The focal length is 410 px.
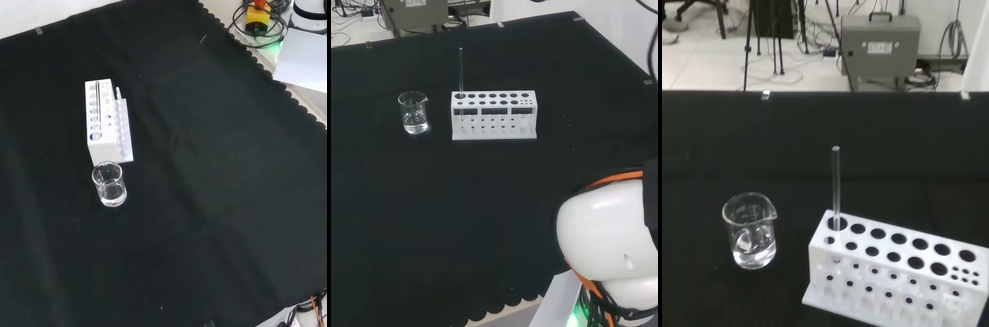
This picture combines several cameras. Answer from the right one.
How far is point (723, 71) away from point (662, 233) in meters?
2.308

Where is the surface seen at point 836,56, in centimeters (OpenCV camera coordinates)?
(7.6, -77.3, 299.6)

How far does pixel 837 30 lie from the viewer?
9.123 feet

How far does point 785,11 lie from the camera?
3143mm

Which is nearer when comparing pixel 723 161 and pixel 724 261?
pixel 724 261

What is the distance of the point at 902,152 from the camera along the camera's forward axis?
0.850 meters

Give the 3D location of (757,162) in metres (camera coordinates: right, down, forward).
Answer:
(-0.134, -0.002, 0.830)

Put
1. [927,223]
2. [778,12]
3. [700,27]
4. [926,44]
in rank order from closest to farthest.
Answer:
[927,223] → [926,44] → [778,12] → [700,27]

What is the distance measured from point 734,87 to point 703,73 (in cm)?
30.0

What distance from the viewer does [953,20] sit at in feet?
8.570

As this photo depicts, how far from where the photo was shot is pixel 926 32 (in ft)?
8.774

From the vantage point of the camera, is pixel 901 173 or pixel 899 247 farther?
pixel 901 173

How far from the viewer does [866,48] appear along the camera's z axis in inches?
94.69

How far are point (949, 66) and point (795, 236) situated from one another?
2396 millimetres

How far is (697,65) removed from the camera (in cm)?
290.7

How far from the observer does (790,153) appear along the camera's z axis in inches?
33.53

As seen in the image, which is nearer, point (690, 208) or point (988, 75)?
point (690, 208)

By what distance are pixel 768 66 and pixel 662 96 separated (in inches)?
76.12

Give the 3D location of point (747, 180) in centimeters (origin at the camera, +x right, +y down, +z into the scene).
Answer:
(-14.6, 3.1, 78.7)

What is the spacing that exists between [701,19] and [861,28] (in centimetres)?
186.1

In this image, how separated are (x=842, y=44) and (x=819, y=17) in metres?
0.936

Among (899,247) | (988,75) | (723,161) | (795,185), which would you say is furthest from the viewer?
(988,75)

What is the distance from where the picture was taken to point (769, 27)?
3226mm
